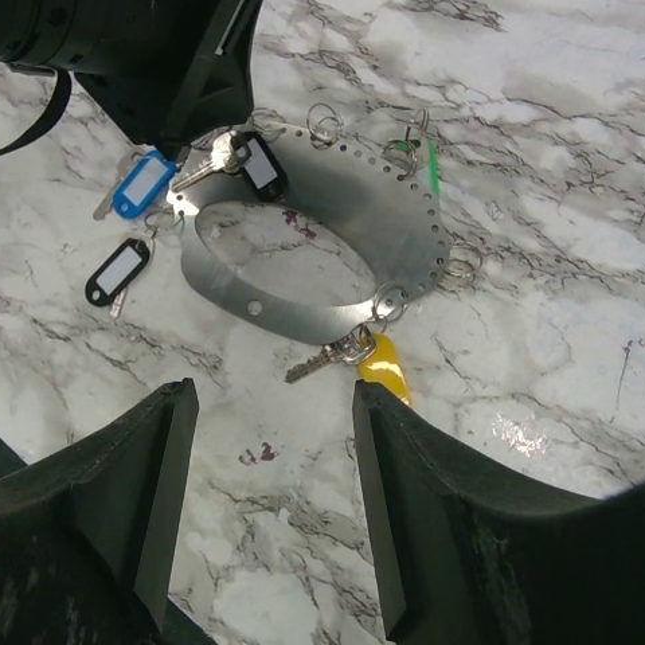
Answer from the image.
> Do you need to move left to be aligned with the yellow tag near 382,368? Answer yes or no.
no
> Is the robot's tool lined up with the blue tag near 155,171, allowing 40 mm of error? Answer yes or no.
no
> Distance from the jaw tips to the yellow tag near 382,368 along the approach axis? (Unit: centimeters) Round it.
8
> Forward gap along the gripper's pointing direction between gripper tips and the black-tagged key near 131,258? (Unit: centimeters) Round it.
16
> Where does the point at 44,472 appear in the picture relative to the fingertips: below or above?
below
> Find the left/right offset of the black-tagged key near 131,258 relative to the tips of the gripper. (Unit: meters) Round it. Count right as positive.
-0.09
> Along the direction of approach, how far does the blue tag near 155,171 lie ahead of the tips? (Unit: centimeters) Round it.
20
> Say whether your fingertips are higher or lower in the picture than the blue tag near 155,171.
lower
